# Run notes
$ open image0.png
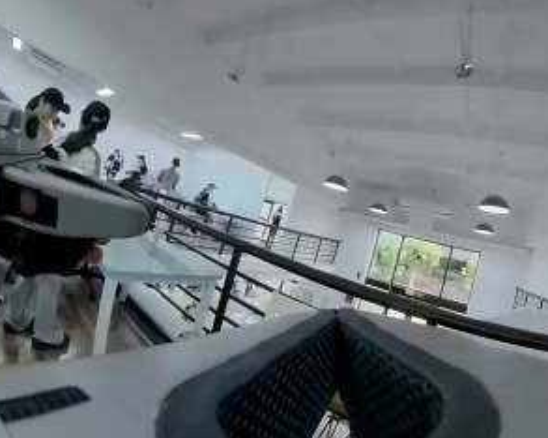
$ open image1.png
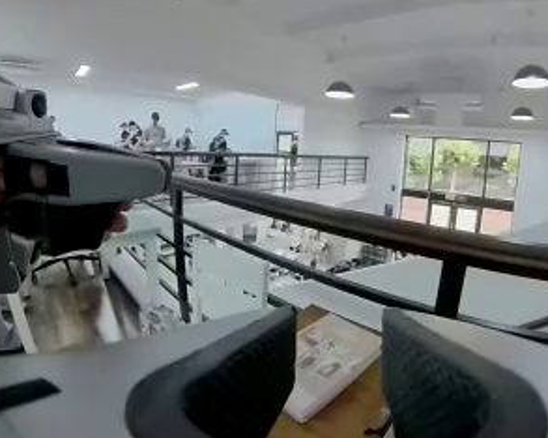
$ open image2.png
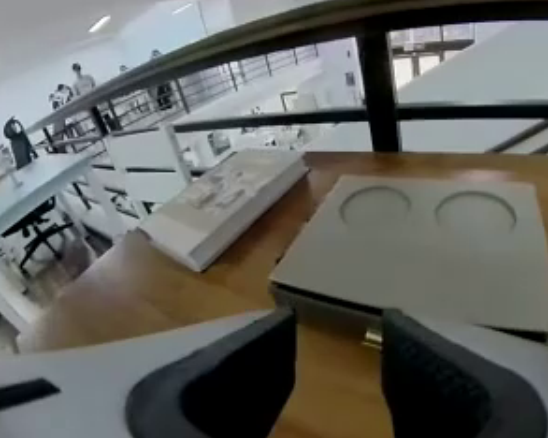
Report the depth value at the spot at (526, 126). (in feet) 4.5
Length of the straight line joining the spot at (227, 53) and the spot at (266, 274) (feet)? 1.8
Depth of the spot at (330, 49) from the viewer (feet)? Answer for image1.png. 18.2
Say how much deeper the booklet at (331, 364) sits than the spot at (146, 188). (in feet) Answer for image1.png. 1.2
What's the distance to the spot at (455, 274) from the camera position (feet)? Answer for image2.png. 0.7
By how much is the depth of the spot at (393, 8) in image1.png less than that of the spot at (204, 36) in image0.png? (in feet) 2.6
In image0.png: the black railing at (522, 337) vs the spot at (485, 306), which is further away spot at (485, 306)
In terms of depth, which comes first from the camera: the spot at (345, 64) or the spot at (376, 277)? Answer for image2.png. spot at (376, 277)
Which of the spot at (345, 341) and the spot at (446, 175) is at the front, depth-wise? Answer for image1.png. spot at (345, 341)
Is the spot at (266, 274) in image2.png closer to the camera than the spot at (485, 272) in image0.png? yes
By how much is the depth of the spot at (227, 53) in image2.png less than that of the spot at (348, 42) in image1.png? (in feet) 14.8
